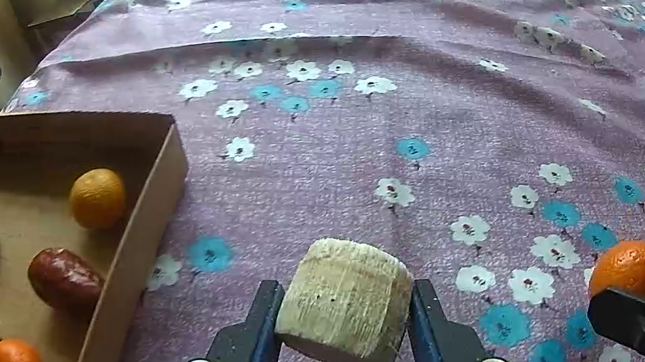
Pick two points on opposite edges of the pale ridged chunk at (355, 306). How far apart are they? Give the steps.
True size ≈ 3.2 cm
Opposite edges: (290, 284), (405, 324)
Apparent size = sqrt((405 - 290)^2 + (324 - 284)^2) = 122 px
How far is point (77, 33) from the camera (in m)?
0.35
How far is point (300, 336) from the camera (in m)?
0.09
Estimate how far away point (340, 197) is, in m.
0.22
